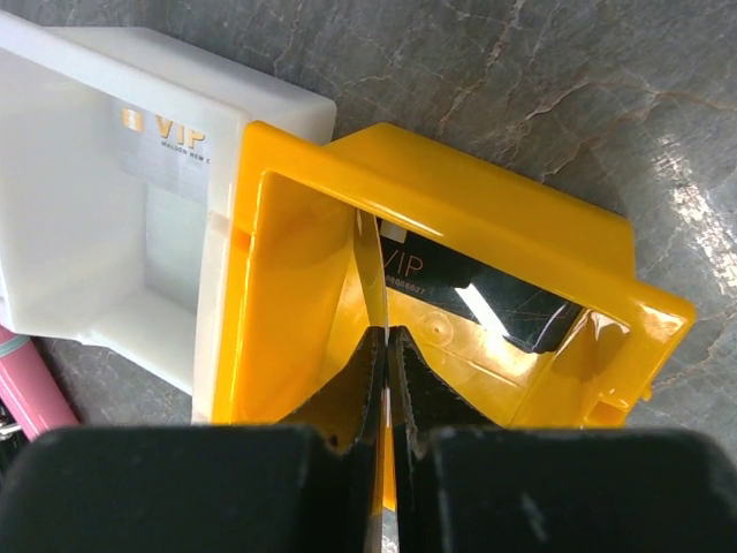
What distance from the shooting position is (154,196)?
26.4cm

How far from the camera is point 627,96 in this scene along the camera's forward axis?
159 mm

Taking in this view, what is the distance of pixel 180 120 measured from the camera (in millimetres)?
142

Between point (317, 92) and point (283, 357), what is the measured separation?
4.32 inches

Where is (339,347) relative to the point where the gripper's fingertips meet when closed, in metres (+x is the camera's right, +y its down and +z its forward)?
(-0.021, 0.018, 0.105)

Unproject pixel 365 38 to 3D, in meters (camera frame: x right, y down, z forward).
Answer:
(-0.001, -0.090, 0.188)

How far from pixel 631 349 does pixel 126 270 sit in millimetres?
254

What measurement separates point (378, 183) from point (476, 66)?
8.1 centimetres

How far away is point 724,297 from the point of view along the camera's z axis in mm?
171

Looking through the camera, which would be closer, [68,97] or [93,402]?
[68,97]

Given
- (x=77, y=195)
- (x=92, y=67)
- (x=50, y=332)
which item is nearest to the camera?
(x=92, y=67)

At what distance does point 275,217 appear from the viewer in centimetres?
14.9

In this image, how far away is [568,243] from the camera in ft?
0.443

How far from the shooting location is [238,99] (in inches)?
6.71

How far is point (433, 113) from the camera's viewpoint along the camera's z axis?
18.8 cm

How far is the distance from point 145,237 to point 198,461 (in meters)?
0.271

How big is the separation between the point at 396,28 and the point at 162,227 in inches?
6.51

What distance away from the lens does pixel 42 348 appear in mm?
396

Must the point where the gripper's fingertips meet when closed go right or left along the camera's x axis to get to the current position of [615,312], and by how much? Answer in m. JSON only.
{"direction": "right", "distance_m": 0.051}

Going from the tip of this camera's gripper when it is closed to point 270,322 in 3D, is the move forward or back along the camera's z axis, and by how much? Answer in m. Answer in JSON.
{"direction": "forward", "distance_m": 0.029}

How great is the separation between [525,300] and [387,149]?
0.254ft

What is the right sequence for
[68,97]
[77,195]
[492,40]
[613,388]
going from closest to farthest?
1. [613,388]
2. [492,40]
3. [68,97]
4. [77,195]

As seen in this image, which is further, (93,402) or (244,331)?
(93,402)

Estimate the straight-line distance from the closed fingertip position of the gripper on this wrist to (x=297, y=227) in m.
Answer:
0.047

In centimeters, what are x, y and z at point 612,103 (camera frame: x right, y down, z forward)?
(8.1, -5.8, 16.1)

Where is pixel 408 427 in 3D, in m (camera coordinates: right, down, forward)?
(0.006, 0.023, 0.074)

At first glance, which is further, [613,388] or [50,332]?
[50,332]
